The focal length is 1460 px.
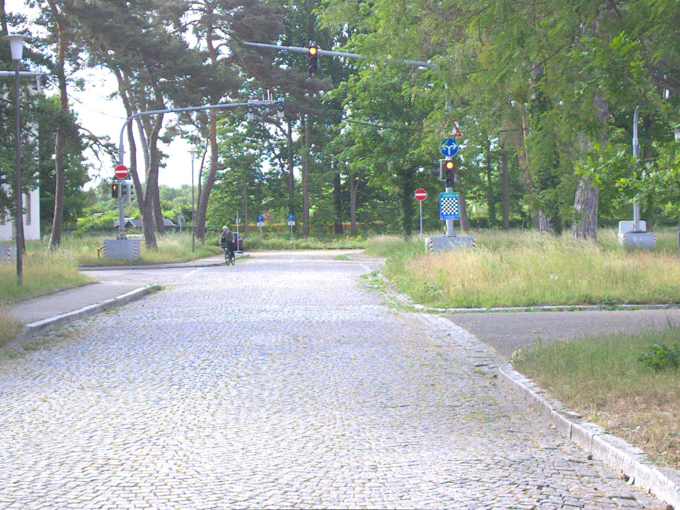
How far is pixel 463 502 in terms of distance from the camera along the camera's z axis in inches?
315

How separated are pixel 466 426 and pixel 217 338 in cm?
854

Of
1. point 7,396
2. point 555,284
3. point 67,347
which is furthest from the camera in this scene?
point 555,284

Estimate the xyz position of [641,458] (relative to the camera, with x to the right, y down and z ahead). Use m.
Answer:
(1.89, 1.27, 9.17)

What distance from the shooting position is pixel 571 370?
1324cm

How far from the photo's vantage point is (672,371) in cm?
1244

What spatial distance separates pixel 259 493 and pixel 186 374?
6.63m

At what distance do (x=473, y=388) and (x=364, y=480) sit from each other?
5.50m

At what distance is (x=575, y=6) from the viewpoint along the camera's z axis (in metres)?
14.3

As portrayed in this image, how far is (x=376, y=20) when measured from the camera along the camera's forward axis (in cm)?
1713

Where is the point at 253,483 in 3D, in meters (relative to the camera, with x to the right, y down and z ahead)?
(-0.51, 1.35, 8.68)

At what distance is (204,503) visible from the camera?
26.1 ft

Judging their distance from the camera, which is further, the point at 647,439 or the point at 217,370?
the point at 217,370

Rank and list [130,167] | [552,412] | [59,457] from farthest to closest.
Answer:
1. [130,167]
2. [552,412]
3. [59,457]

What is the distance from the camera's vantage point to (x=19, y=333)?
19.9 meters

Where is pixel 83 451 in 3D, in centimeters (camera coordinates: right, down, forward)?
(-174, 133, 987)

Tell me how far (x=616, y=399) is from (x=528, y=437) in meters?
0.96

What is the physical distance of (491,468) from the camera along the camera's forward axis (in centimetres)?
901

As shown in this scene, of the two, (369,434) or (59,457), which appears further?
(369,434)

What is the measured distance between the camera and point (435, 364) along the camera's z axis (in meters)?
16.1

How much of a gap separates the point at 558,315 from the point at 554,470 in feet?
48.7

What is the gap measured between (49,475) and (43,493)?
0.58m

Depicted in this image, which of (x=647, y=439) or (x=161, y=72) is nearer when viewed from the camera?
(x=647, y=439)
